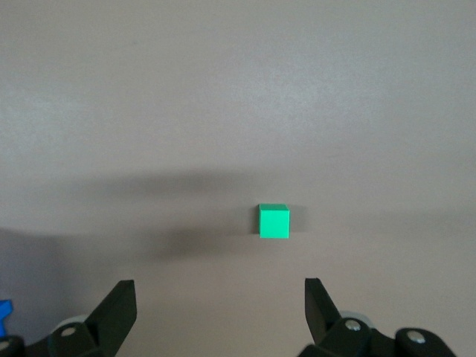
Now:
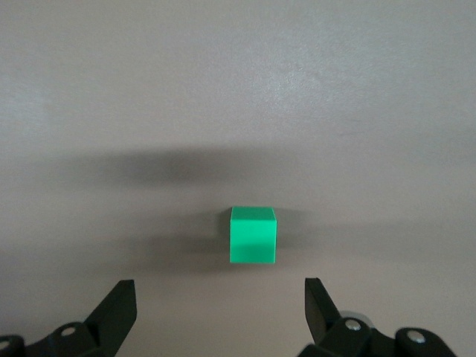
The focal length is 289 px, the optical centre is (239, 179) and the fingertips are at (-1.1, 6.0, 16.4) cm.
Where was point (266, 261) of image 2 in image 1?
[283, 236]
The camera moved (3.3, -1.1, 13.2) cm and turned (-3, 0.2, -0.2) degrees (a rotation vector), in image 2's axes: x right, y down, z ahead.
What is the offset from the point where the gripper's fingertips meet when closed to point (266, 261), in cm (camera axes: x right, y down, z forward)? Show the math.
Match in image 1: (283, 236)
Lens distortion: small
Without the rotation = (283, 236) rotated by (3, -0.2, 0.2) degrees = (281, 221)
Parallax in y = 221 - 261 = -40 px
Pixels from centre = 221 - 179 = 42 px
Depth = (focal length × move down - pixels from centre × move ahead) / parallax = (289 × (-1.1) - 42 × 13.2) / (-40) = (-317.9 - 554.4) / (-40) = -872.3 / (-40) = 21.8 cm
Right of the camera = (x - centre x) × depth / focal length = (266 - 239) × 21.8 / 289 = 2.0 cm
Down from the camera = (y - centre y) × depth / focal length = (261 - 179) × 21.8 / 289 = 6.2 cm
From the fingertips = (right, down, depth) - fingertips = (2.0, 6.2, 21.8) - (-1.1, 6.0, 16.4) = (3.1, 0.2, 5.4) cm
Between the fingers? no
